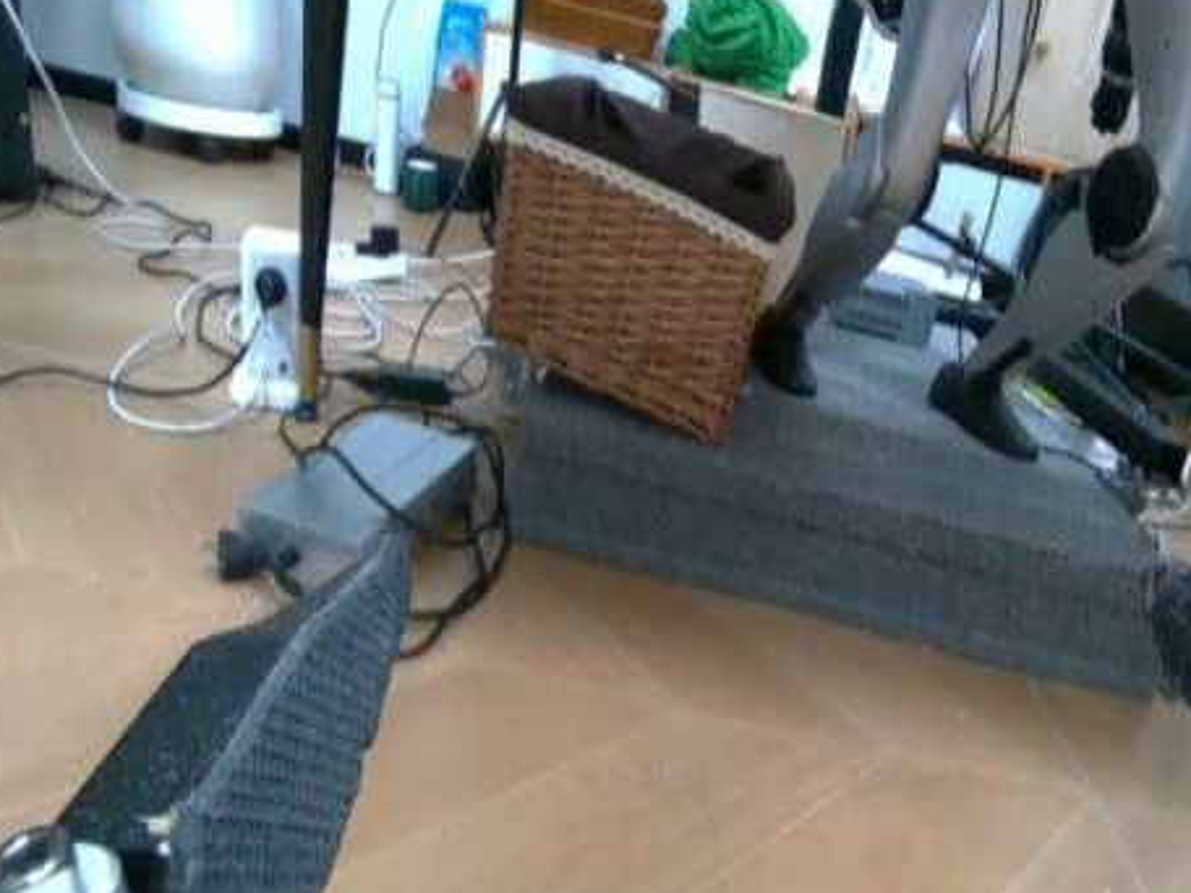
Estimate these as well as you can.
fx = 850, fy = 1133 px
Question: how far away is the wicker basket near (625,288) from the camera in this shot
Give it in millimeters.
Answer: I'd estimate 920 millimeters.

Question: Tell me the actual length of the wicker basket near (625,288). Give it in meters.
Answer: Approximately 0.285 meters.

